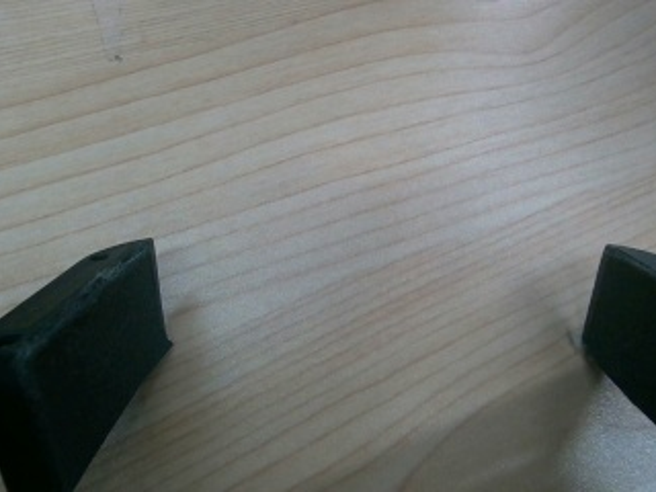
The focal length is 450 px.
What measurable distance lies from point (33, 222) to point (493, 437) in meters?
0.120

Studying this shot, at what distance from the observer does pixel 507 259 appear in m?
0.108

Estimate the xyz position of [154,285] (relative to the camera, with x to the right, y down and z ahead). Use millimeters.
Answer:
(-32, 7, 83)

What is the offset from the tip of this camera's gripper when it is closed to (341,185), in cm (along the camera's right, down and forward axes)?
(-0.7, -2.3, 0.3)

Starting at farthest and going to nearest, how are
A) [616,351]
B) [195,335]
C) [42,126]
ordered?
[42,126], [195,335], [616,351]

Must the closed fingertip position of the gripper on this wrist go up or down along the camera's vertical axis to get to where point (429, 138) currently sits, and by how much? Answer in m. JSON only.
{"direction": "up", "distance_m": 0.037}

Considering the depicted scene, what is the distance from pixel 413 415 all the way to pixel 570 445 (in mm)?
33

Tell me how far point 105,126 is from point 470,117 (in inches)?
4.05

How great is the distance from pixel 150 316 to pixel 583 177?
111mm

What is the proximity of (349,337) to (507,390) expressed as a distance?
36 mm

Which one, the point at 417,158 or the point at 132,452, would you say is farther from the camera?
the point at 417,158

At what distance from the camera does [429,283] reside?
10.6 cm

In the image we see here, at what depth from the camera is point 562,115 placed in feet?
0.413

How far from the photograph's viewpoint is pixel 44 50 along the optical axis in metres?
0.137

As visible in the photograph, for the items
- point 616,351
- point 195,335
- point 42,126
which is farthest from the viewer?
point 42,126

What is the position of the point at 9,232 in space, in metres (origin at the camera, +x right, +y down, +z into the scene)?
(-0.080, -0.003, 0.112)

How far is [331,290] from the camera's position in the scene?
10.5 cm

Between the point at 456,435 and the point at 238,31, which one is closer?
the point at 456,435

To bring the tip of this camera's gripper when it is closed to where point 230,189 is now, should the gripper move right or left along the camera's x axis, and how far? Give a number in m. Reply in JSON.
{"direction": "left", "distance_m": 0.036}

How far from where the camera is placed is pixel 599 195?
0.115 metres

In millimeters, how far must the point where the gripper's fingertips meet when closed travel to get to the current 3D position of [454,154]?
41

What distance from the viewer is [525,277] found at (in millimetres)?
106

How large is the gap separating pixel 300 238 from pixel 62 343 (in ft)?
0.196

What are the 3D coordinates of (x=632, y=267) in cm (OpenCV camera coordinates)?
(5.2, 0.4, 7.5)

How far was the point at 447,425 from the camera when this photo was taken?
3.67 inches

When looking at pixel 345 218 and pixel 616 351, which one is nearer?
pixel 616 351

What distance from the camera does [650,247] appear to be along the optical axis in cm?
11.0
